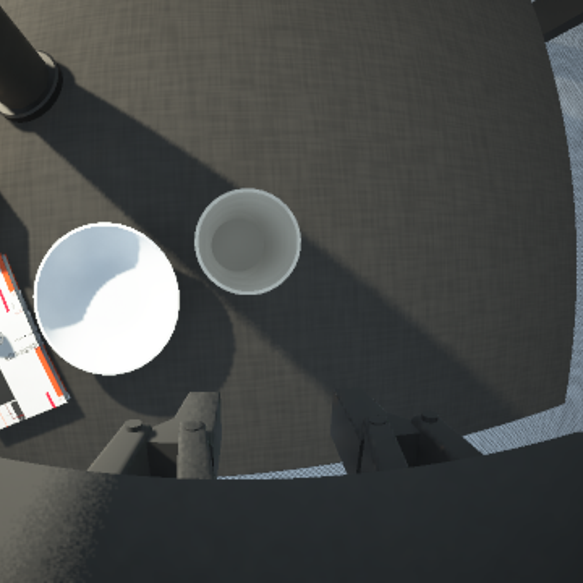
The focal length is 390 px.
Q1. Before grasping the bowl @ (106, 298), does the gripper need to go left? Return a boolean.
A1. true

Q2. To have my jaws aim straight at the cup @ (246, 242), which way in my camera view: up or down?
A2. Looks like up.

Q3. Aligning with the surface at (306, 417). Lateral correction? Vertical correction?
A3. About 6.4 centimetres right and 15.5 centimetres down.

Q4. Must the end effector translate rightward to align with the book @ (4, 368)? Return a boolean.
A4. false

